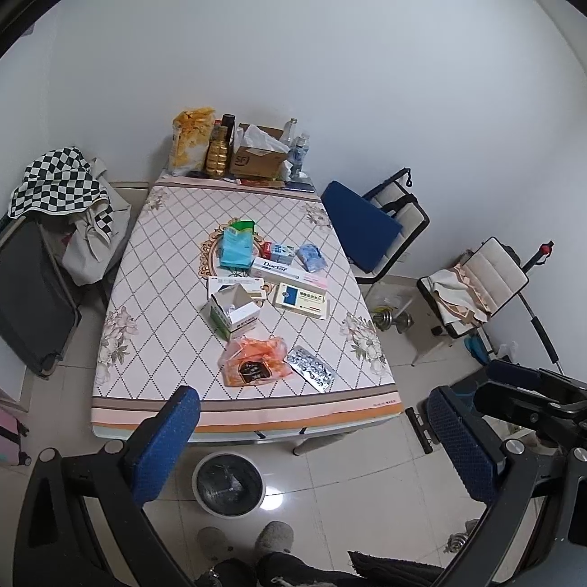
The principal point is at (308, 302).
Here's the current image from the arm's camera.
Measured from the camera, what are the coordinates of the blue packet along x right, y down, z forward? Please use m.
(-0.204, -0.162, 0.709)
